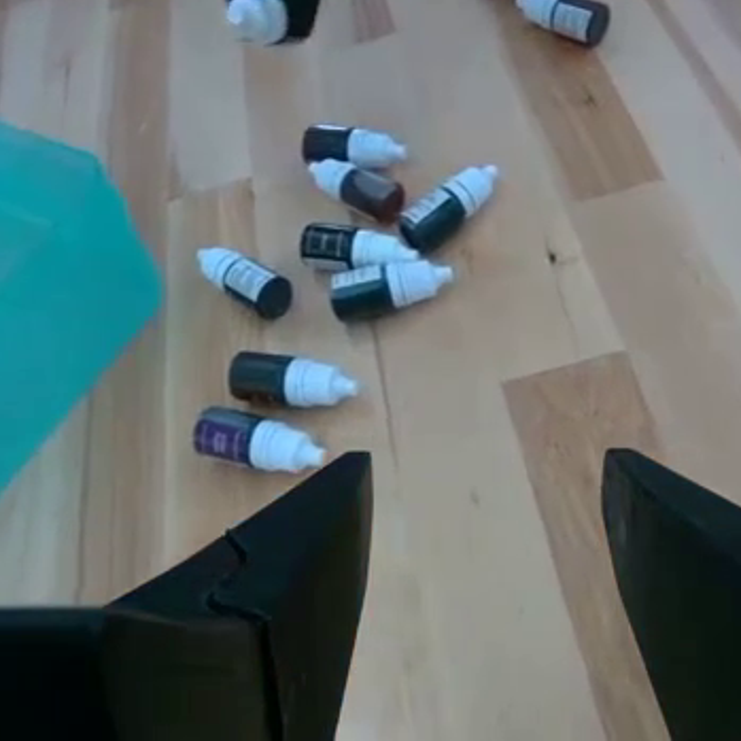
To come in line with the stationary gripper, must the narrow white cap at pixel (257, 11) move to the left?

No

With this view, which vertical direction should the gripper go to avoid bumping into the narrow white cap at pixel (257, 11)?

Down

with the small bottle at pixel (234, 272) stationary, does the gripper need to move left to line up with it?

Yes

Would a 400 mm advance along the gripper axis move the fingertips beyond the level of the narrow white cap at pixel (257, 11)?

Yes

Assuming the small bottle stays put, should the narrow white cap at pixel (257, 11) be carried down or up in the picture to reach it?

Down

